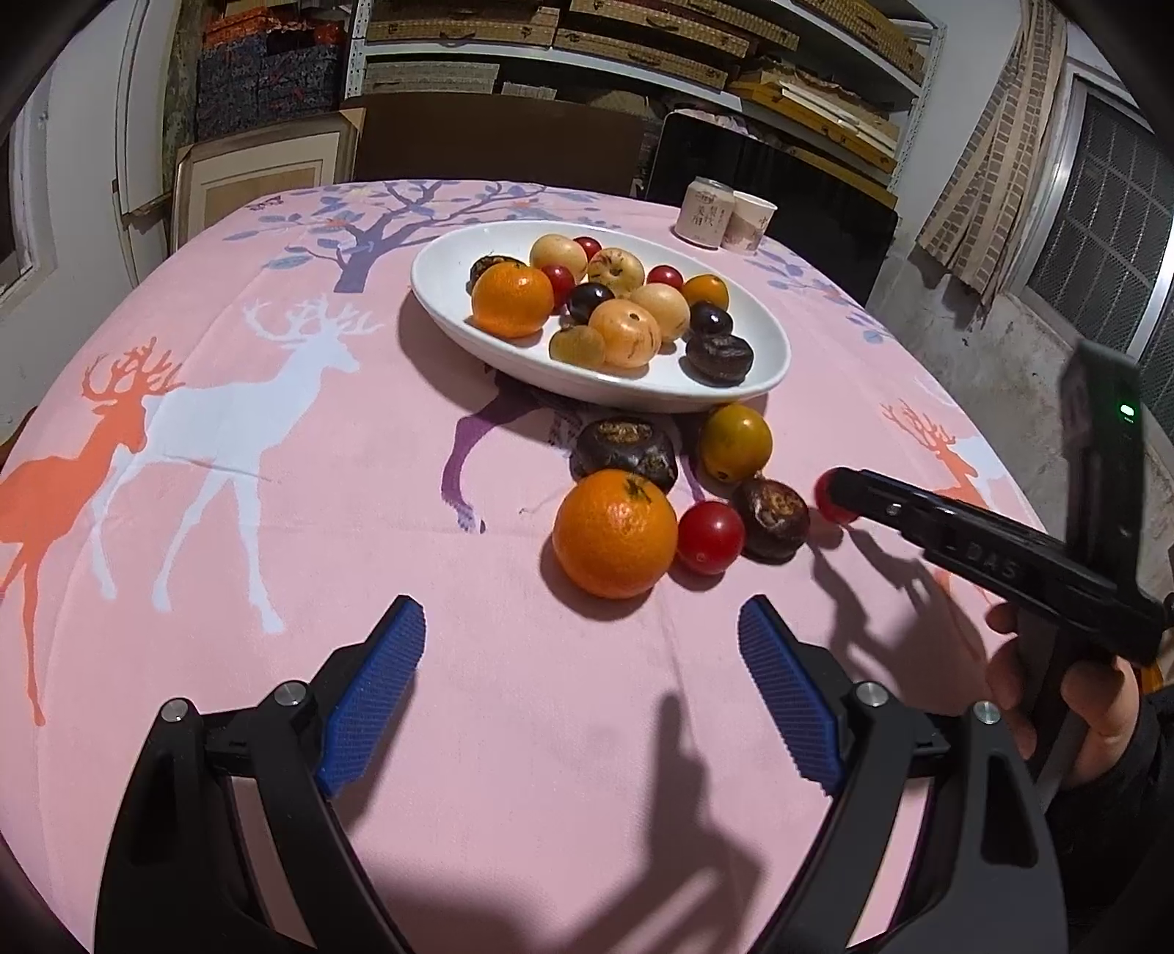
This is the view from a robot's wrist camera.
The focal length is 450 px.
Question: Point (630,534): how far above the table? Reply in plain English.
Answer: Point (630,534) is 0.032 m above the table.

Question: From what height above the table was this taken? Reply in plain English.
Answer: The camera is 0.145 m above the table.

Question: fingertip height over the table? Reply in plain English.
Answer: The fingertips are 0.028 m off the table.

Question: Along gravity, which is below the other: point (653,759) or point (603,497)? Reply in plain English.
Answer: The one that's lower is point (653,759).

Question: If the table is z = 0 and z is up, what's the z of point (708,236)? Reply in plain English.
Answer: Measured up from the table, point (708,236) is at 0.019 m.

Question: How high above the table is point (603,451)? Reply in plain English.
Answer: Point (603,451) is 0.017 m above the table.

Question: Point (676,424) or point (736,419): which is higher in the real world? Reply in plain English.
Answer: The one that's higher is point (736,419).

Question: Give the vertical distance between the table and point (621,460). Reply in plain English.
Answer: Measured up from the table, point (621,460) is at 0.018 m.

